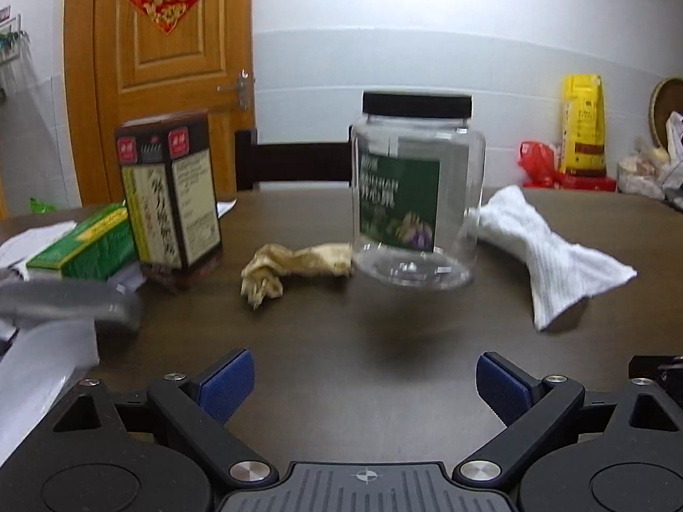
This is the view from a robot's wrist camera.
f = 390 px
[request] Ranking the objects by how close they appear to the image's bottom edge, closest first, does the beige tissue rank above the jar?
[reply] yes
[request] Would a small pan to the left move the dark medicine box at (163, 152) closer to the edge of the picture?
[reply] no
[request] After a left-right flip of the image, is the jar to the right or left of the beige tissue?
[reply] left
